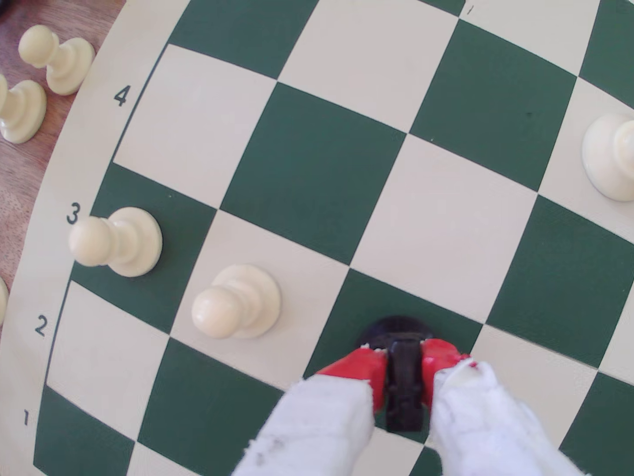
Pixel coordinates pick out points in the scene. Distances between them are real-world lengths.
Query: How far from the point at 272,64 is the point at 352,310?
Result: Looks like 0.068 metres.
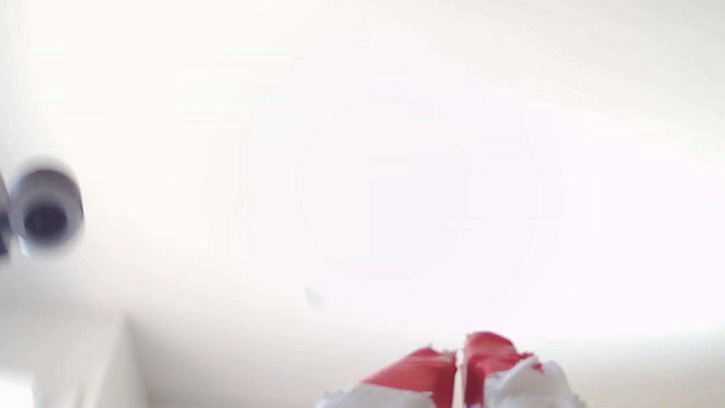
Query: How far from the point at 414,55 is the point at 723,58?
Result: Looks like 0.388 metres.
